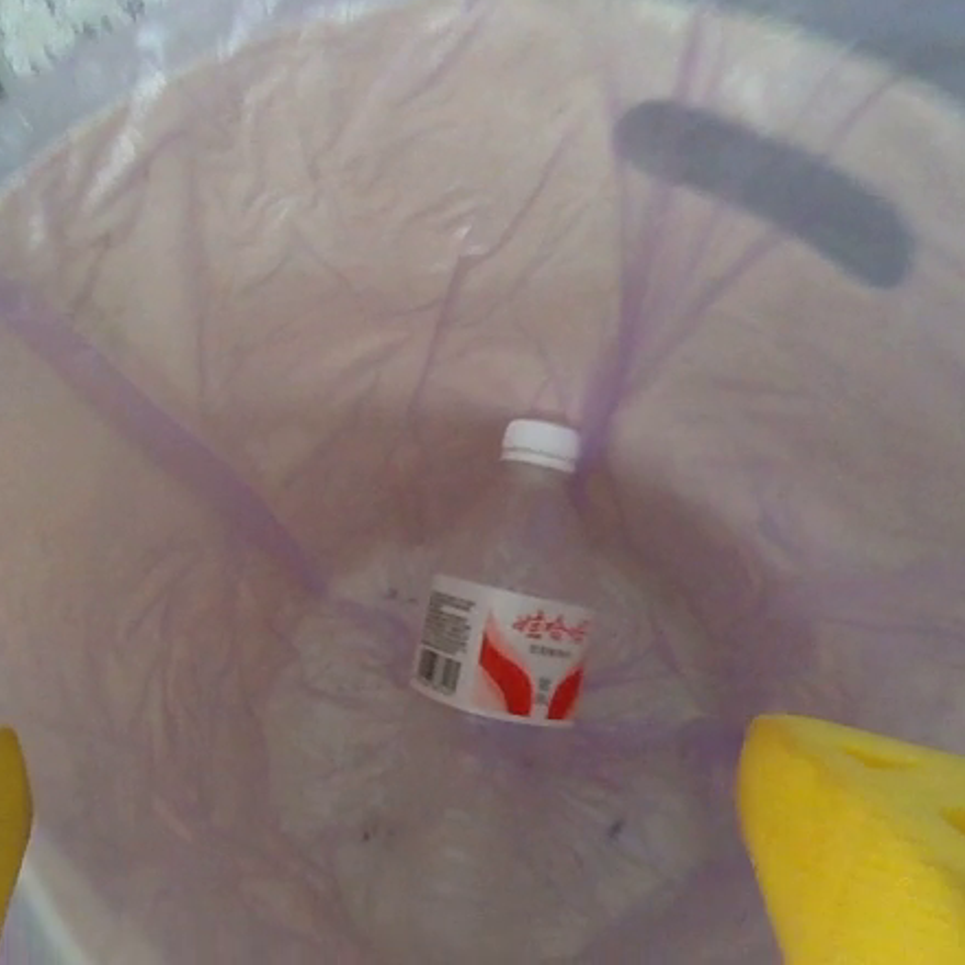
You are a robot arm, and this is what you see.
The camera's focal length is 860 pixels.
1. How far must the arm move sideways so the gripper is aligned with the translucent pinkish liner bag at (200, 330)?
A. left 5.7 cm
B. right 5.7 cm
A
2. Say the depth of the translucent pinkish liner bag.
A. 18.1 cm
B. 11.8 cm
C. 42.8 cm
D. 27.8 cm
D
